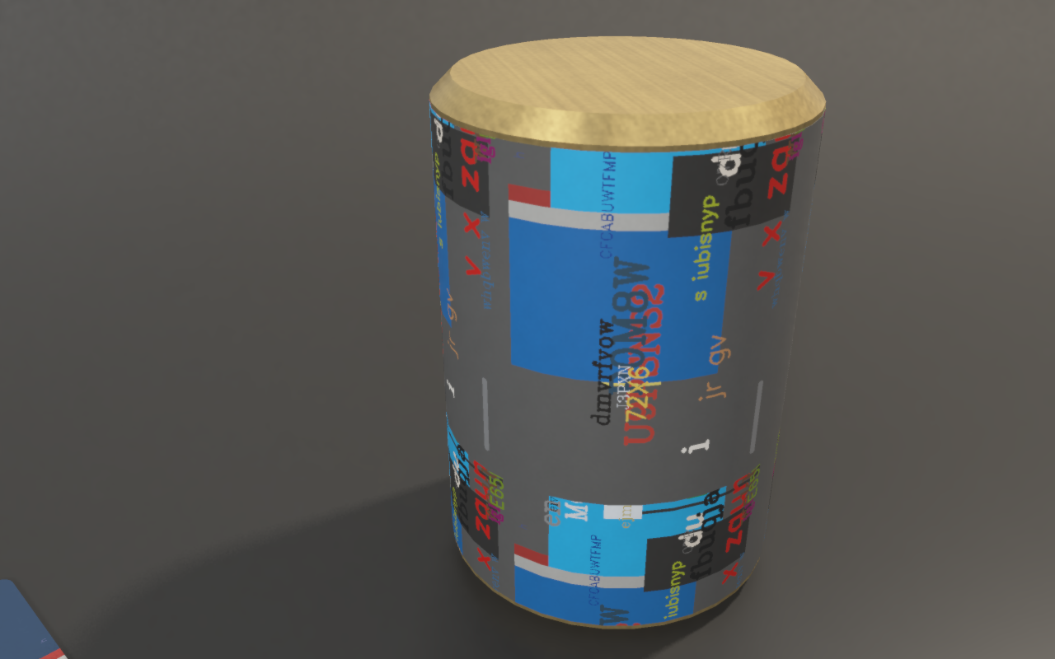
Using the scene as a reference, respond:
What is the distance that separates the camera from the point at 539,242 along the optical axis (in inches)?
6.18

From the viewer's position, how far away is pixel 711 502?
183 millimetres

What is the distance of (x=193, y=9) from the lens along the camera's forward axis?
3.073ft

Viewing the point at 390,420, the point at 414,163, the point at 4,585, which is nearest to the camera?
the point at 4,585

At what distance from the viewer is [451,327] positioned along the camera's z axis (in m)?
0.185

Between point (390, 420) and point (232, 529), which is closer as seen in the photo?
point (232, 529)

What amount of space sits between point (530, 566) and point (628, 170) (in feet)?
0.286

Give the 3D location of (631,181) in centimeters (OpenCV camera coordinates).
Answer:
(1.7, -2.3, 14.8)

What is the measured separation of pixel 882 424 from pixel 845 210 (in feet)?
0.585

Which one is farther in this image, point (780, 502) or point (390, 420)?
point (390, 420)

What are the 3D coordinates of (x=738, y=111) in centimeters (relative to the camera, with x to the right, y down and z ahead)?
(3.4, -3.5, 15.0)

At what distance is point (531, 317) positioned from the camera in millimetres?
165

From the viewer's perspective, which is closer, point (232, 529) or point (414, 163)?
point (232, 529)

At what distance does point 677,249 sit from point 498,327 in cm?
3.6

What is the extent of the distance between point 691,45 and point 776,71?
27 mm

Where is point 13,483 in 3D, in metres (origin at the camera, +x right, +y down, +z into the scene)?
(-0.134, 0.040, 0.244)

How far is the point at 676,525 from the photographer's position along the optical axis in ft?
0.597

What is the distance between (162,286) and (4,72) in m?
0.448

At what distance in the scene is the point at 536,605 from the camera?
19.5 centimetres

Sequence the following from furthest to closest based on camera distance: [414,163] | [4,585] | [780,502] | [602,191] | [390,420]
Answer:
1. [414,163]
2. [390,420]
3. [780,502]
4. [4,585]
5. [602,191]

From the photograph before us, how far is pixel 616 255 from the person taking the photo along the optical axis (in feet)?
0.506

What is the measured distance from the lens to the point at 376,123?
553mm

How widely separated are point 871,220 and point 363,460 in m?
0.263
